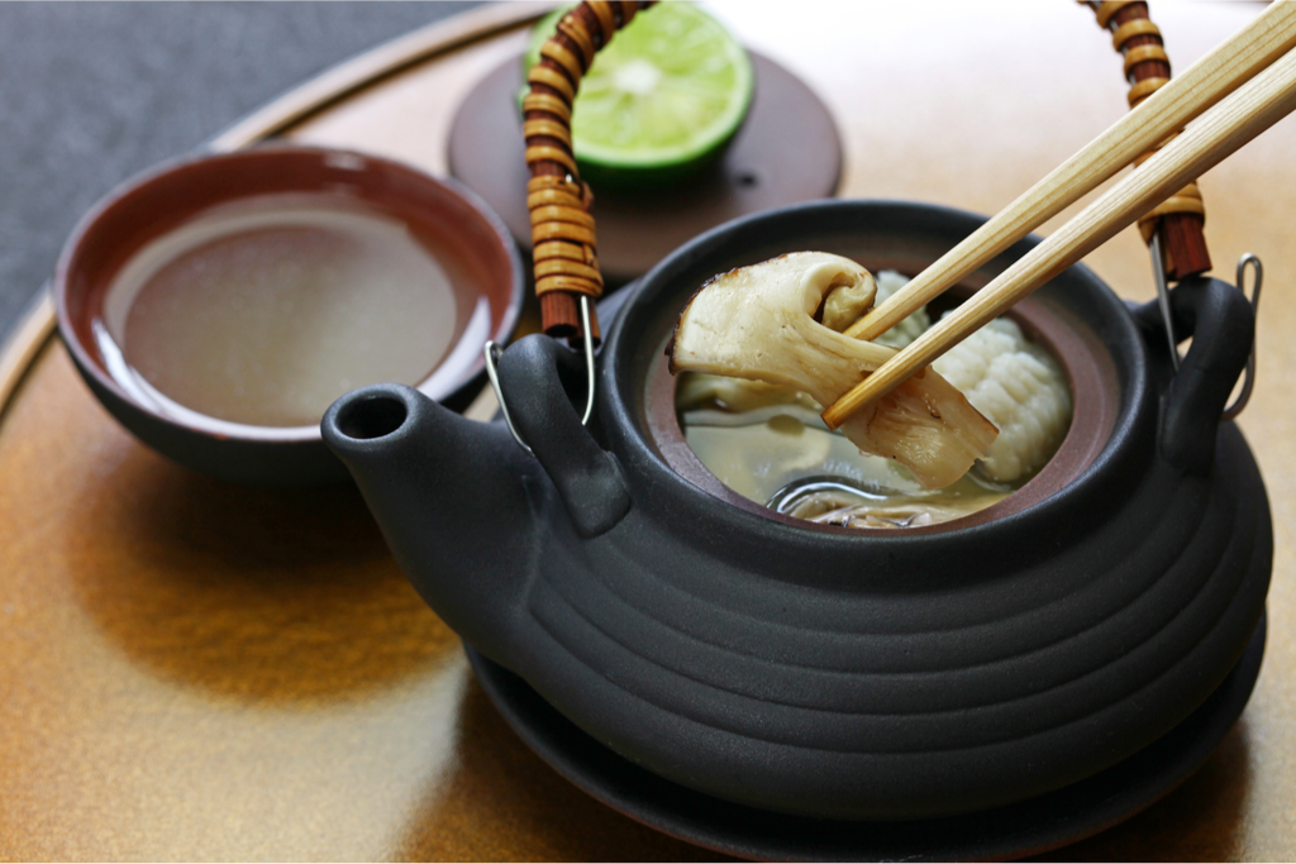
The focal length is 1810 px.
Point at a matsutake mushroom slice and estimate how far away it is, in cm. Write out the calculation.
Pixel: (828, 359)
Endpoints: (706, 283), (981, 452)
Apparent span = sqrt((981 - 706)^2 + (452 - 283)^2) = 323 px
True span ≈ 4.6 cm
Depth = focal length * true span / apparent span = 1810 * 4.6 / 323 = 25.8 cm
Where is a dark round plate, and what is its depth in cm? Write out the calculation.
Pixel: (671, 215)
Endpoints: (453, 172), (839, 165)
Apparent span = sqrt((839 - 453)^2 + (172 - 165)^2) = 386 px
True span ≈ 8.5 cm
Depth = focal length * true span / apparent span = 1810 * 8.5 / 386 = 39.9 cm
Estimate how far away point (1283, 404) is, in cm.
35.9
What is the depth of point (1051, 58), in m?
0.452
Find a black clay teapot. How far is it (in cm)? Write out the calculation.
Pixel: (828, 602)
Endpoints: (387, 538), (1270, 563)
Apparent span = sqrt((1270 - 387)^2 + (563 - 538)^2) = 883 px
True span ≈ 12.5 cm
Depth = focal length * true span / apparent span = 1810 * 12.5 / 883 = 25.6 cm
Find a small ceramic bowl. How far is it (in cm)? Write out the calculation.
Pixel: (252, 180)
Endpoints: (61, 328), (517, 251)
Apparent span = sqrt((517 - 61)^2 + (328 - 251)^2) = 462 px
True span ≈ 9.0 cm
Depth = focal length * true span / apparent span = 1810 * 9.0 / 462 = 35.3 cm
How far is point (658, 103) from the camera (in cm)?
39.0
